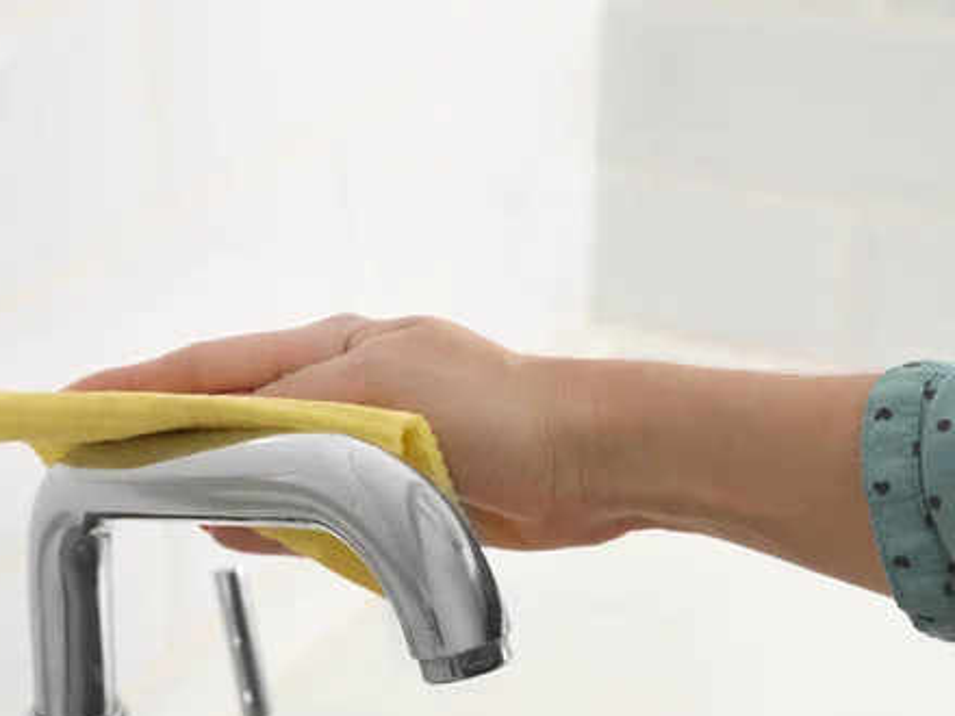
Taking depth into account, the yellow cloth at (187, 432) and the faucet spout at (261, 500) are 42 mm apart.
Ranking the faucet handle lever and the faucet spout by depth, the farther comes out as the faucet handle lever.
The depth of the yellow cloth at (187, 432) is 804 mm.
